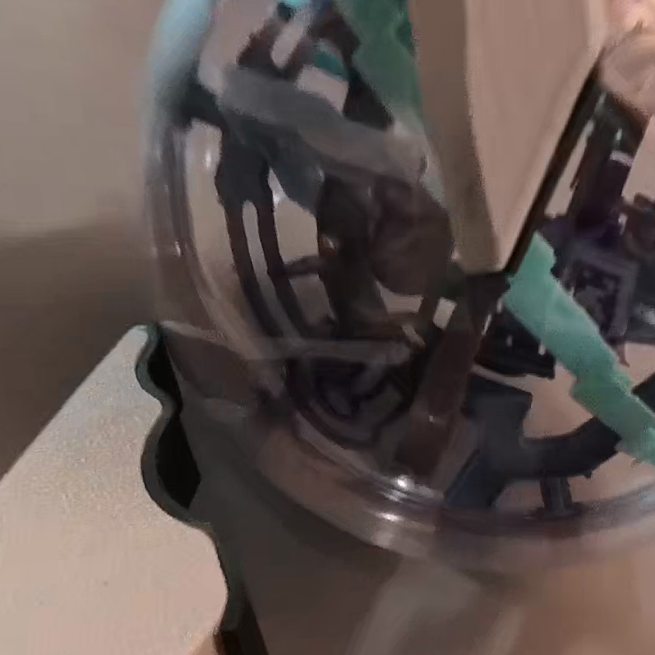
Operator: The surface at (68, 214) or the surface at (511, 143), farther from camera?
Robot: surface at (68, 214)
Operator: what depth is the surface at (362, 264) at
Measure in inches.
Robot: 4.1
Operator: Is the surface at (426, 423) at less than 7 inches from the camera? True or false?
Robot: true
